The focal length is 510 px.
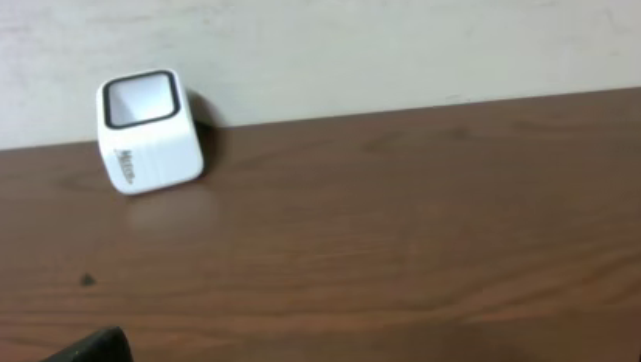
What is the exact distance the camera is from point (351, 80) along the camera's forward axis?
23.06 inches

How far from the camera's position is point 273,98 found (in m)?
0.61

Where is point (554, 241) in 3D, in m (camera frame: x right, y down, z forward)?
(0.171, 0.044, 0.350)

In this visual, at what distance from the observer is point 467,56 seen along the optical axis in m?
0.56

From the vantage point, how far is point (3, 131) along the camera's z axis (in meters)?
0.66

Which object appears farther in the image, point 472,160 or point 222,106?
point 222,106

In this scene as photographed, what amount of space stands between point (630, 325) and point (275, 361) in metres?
0.21

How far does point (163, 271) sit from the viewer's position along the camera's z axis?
0.40 meters

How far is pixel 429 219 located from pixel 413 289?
81 mm

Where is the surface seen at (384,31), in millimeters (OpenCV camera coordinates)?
(72, -165, 553)

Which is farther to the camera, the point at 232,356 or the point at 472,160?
the point at 472,160

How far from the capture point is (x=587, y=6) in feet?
1.70

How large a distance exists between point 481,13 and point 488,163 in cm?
18.4

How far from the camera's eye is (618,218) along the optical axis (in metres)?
0.36

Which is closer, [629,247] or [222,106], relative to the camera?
[629,247]

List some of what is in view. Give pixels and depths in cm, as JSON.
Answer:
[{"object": "scanner", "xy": [149, 132], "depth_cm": 49.0}, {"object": "pale wall", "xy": [399, 0], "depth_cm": 53.5}]

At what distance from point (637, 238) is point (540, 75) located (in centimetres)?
28.1

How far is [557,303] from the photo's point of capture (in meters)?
0.30
